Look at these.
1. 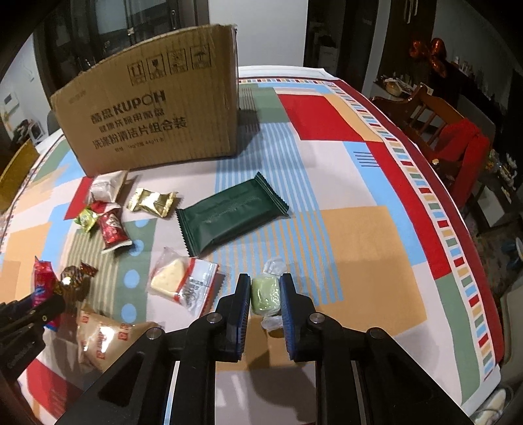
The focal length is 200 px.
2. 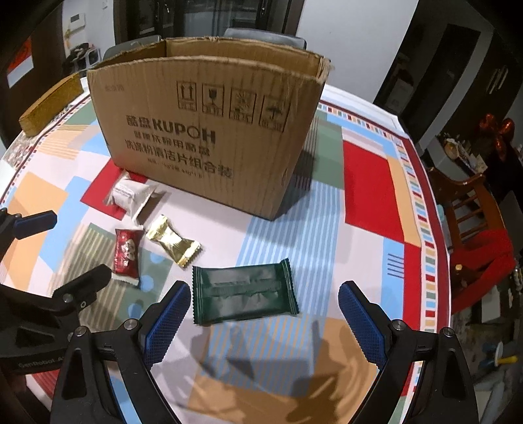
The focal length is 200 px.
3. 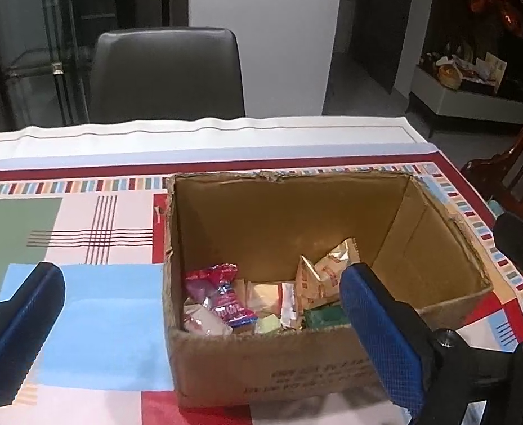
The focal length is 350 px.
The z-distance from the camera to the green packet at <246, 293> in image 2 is 16.9 cm.
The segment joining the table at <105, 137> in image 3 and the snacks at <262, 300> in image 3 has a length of 41.3 cm.
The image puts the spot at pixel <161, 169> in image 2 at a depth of 19.4 cm.
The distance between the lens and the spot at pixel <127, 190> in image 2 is 18.1 cm.
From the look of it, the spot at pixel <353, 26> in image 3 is 311.7 cm from the camera.
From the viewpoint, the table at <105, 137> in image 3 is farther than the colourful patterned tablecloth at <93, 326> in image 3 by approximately 24.8 cm.
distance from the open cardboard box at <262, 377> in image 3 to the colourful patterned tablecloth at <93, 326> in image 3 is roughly 19.3 cm
